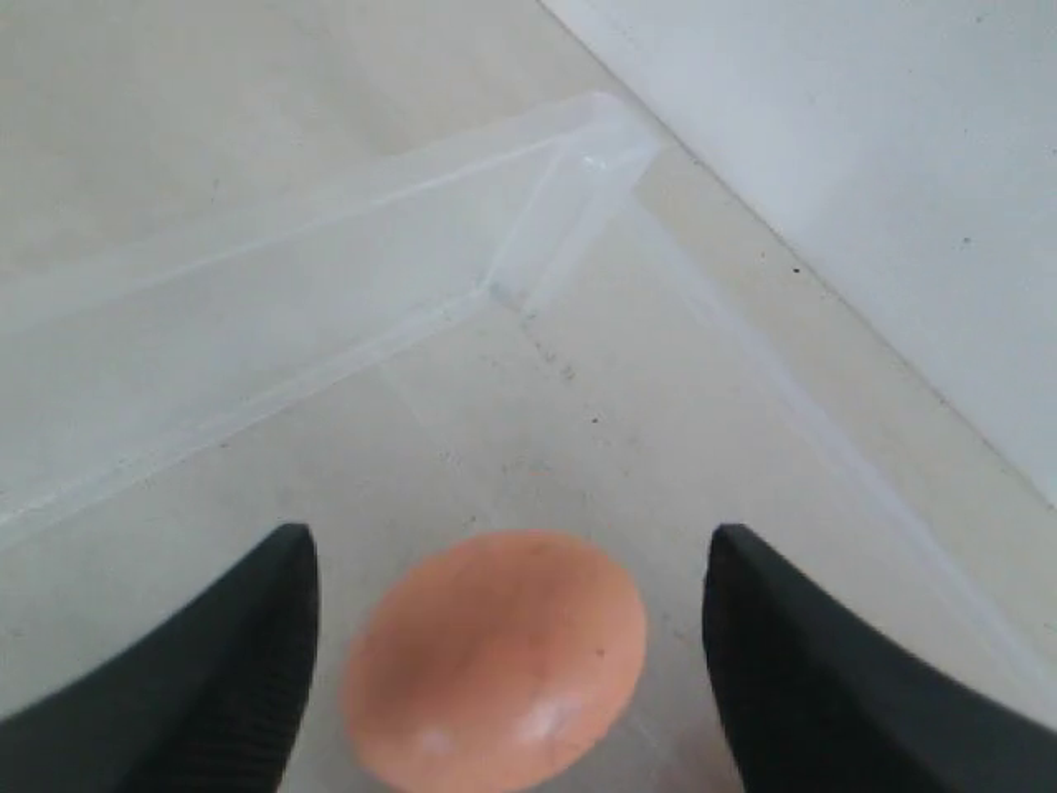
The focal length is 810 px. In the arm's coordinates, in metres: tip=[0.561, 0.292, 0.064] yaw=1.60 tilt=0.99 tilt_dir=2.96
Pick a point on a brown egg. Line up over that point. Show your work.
Brown egg: pixel (497, 653)
Spot straight below the gripper: (472, 630)
Error right in the image ≈ 0.004 m
Error up in the image ≈ -0.003 m
Image right, in the arm's axes = (cos(yaw), sin(yaw)) = (cos(1.60), sin(1.60)) = (-0.029, 1.000)
Image up, in the arm's axes = (-sin(yaw), cos(yaw)) = (-1.000, -0.029)
Move = error right * image right + error up * image up = 0.004 * (-0.029, 1.000) + (-0.003) * (-1.000, -0.029) = (0.003, 0.004) m
Target = tip + move = (0.561, 0.292) + (0.003, 0.004) = (0.564, 0.296) m
Distance to move = sqrt(0.003^2 + 0.004^2) = 0.005 m
Already lined up (within 0.02 m)? 0.005 < 0.02, so yes
